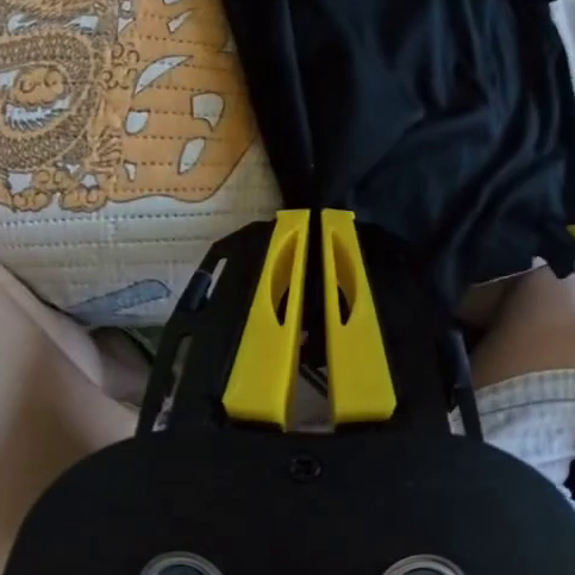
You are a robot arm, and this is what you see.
I'd like to know which is nearer the camera: the spot at pixel 483,397 or the spot at pixel 98,1.

spot at pixel 98,1

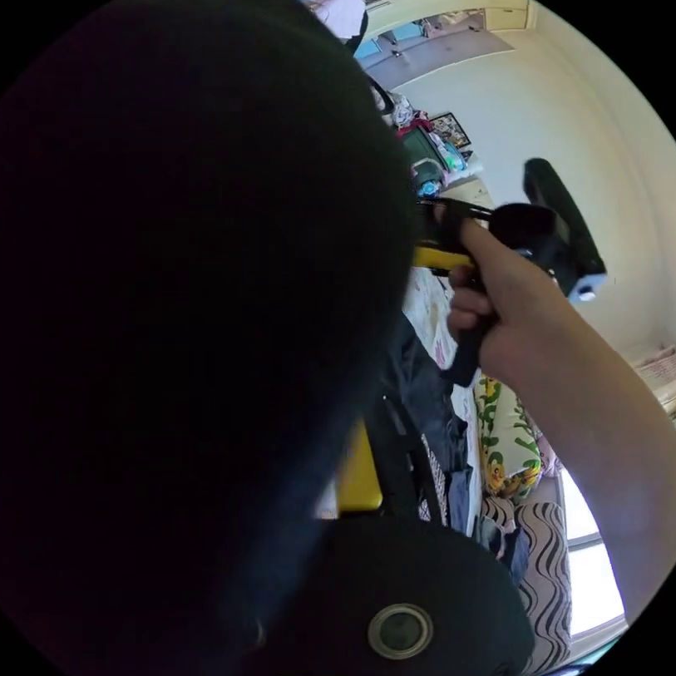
I'd like to know which is nearer the camera: the spot at pixel 440,287 or the spot at pixel 463,423.

spot at pixel 463,423

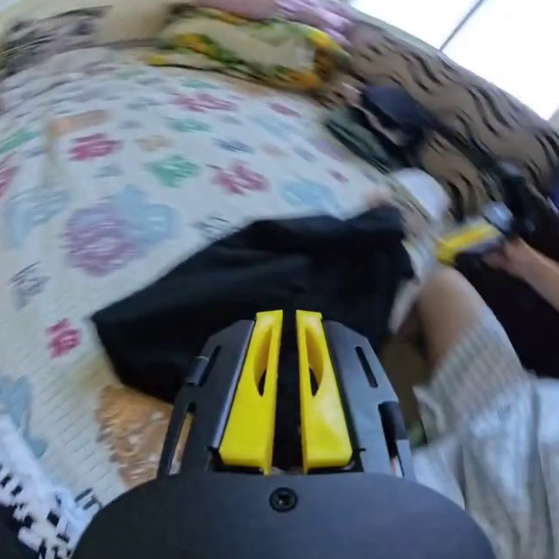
I'd like to know which is nearer the camera: the spot at pixel 151,340 or the spot at pixel 353,136.

spot at pixel 151,340

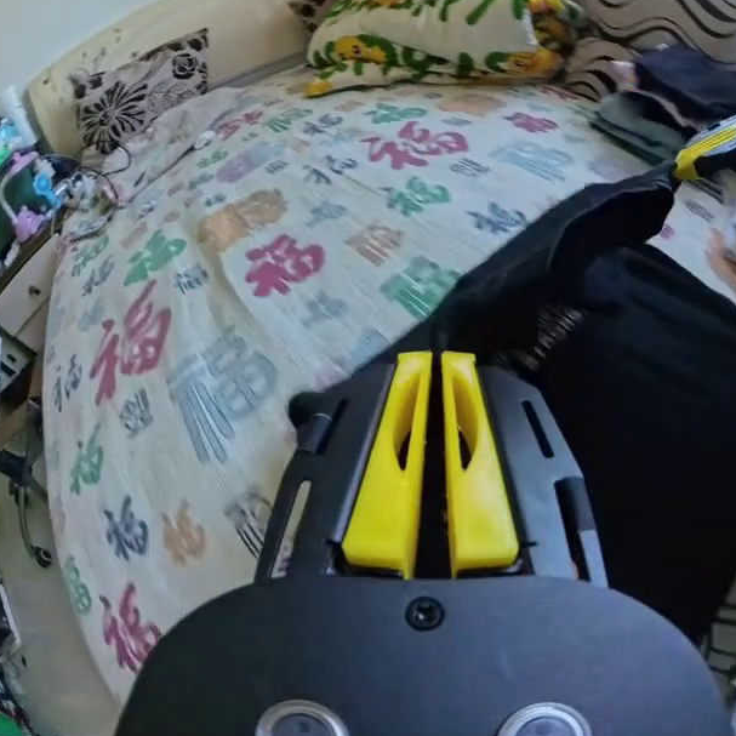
I'd like to know which is nearer the camera: the spot at pixel 360,337 or the spot at pixel 292,87.

spot at pixel 360,337

